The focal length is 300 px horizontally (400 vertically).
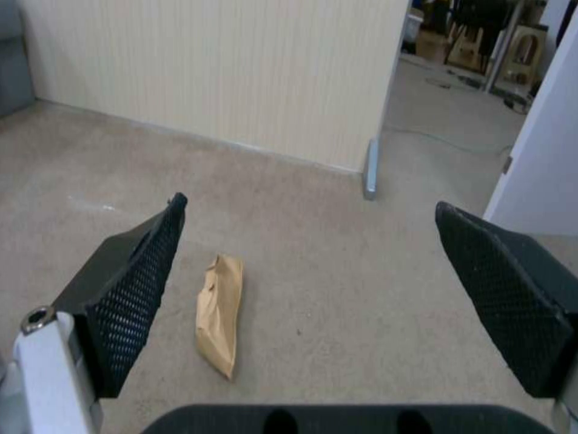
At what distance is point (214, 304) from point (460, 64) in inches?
172.06

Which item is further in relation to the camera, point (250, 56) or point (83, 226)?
point (250, 56)

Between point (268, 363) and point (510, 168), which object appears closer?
point (268, 363)

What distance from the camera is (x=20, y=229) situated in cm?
65.1

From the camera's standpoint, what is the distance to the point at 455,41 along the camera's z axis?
397.0 cm

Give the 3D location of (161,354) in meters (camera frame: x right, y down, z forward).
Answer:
(-0.219, 0.177, 0.509)

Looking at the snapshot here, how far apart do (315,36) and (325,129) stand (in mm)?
234

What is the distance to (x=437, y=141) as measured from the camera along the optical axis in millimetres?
1535

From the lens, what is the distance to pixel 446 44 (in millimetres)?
4021

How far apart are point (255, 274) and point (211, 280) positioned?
117 mm

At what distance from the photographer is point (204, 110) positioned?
1.055m

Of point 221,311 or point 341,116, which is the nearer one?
point 221,311

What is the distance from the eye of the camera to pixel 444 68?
331.6 centimetres

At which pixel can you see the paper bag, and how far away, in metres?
(219, 311), 0.528 metres

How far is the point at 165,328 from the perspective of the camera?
545 millimetres

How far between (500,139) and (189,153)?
5.847 ft

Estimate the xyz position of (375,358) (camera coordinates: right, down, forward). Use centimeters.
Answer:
(16.7, 20.5, 57.2)

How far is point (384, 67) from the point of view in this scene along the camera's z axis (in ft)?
3.178
